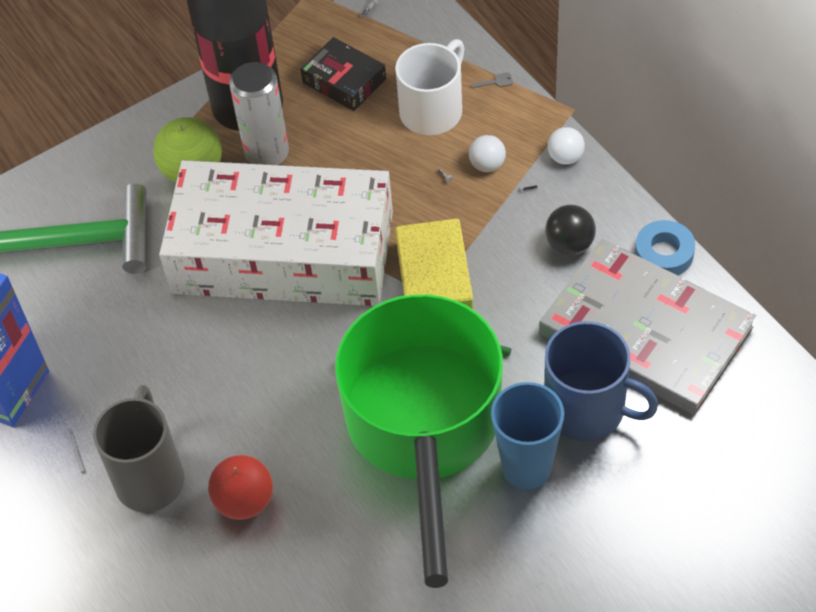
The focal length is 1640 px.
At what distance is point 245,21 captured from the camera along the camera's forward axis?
1.832 meters

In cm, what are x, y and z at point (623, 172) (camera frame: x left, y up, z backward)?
(-25.0, 15.5, -191.1)

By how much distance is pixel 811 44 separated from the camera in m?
1.915

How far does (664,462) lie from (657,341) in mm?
135

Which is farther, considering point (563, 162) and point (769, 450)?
point (563, 162)

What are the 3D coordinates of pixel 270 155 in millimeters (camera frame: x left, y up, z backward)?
(160, 175, -1919)

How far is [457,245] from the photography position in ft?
5.974

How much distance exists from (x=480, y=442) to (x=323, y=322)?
245mm

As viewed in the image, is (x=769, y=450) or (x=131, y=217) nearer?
(x=769, y=450)

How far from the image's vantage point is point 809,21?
189.7cm

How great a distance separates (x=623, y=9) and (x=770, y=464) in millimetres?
804

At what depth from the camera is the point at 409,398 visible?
1750 mm

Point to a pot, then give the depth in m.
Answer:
[417,390], 1.754 m

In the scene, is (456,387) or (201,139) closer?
(456,387)

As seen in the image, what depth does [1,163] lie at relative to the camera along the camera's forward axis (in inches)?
110.12

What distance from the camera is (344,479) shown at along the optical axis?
5.589ft

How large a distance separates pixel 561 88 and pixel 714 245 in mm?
364

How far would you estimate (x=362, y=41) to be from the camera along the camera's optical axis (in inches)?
80.65
